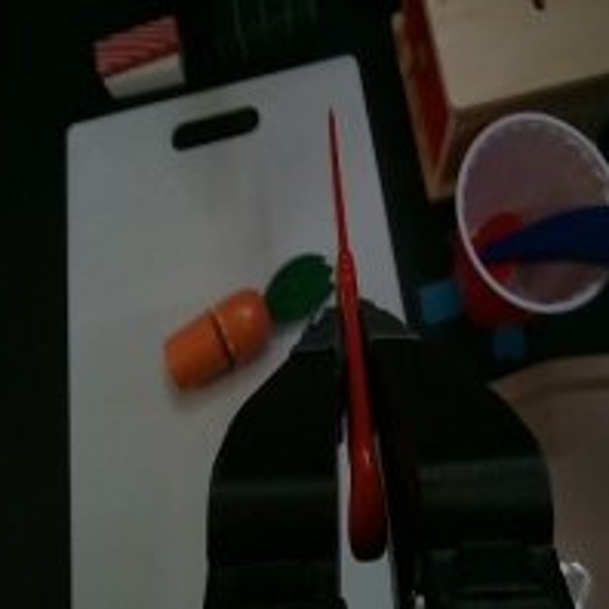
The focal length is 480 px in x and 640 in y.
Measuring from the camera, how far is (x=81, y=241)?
0.42 m

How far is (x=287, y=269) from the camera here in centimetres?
37.7

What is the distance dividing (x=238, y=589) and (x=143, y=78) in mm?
434

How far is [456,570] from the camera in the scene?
0.228 ft

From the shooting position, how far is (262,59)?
446mm

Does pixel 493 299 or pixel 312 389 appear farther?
pixel 493 299

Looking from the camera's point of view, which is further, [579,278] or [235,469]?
[579,278]

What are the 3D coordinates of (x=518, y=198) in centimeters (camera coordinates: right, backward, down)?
(16.3, -35.7, -6.0)

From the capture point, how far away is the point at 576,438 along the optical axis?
357 millimetres

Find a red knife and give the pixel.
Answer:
(342, 278)

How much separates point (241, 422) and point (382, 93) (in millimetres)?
394

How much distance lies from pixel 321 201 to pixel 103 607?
27.8 cm

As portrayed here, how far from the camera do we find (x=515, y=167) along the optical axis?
0.34 meters

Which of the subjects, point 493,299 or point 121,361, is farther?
point 121,361

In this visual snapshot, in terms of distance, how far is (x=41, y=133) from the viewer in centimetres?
44.9

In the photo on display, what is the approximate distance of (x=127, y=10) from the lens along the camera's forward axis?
0.48 m

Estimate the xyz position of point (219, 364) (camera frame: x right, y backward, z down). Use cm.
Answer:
(-6.2, -36.2, 3.3)

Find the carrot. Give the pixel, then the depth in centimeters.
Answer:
[219, 336], 35.5 centimeters

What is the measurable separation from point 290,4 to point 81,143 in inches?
8.34
